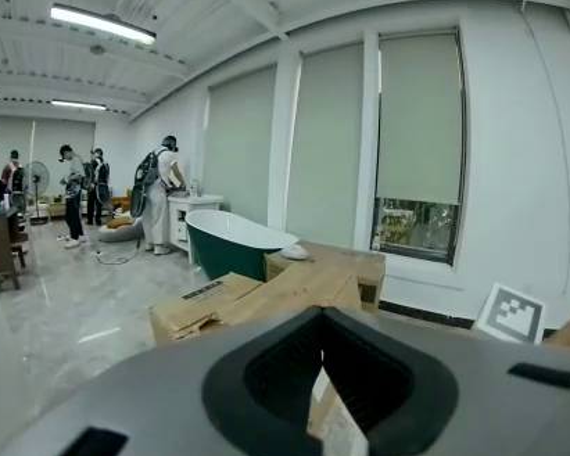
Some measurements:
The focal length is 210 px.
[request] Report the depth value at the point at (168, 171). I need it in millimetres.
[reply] approximately 2576 millimetres
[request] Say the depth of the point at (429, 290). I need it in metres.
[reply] approximately 1.446 metres
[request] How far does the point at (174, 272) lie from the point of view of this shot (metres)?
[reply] approximately 2.285 metres
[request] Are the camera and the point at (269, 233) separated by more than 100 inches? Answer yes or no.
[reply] no
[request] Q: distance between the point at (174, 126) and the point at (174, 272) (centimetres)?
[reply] approximately 268.3 centimetres
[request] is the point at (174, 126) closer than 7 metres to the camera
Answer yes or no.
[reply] yes
